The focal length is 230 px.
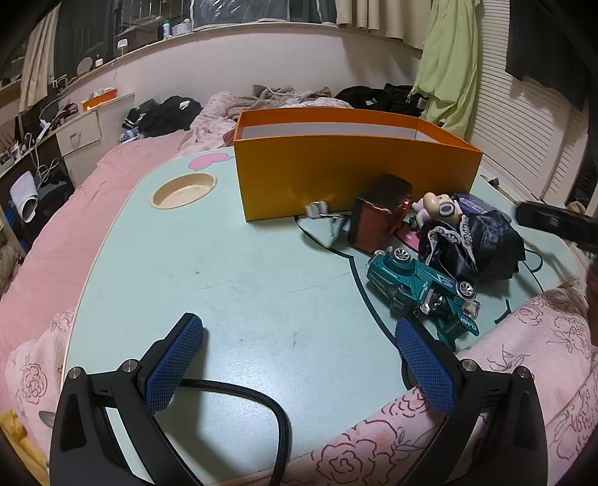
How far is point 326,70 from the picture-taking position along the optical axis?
3.376 ft

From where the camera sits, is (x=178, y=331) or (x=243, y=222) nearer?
(x=178, y=331)

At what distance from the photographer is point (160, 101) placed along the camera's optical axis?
0.982 metres

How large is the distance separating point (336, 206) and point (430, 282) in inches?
4.03

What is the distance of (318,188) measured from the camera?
0.548ft

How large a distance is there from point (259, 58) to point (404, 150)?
51.11 inches

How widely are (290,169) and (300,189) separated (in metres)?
0.019

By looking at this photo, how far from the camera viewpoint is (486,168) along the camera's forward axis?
0.771 meters

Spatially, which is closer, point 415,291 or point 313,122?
point 415,291

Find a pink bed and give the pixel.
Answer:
(67, 232)

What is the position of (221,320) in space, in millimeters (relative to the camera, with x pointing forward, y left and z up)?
(116, 41, -38)

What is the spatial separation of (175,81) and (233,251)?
141.0 cm

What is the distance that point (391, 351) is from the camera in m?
0.103

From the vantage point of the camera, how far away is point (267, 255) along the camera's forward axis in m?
0.152

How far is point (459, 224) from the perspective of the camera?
133 millimetres

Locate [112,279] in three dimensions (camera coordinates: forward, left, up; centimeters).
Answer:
(13.1, 13.9, -2.2)

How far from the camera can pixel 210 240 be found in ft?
0.532

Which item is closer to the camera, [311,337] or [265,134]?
[311,337]
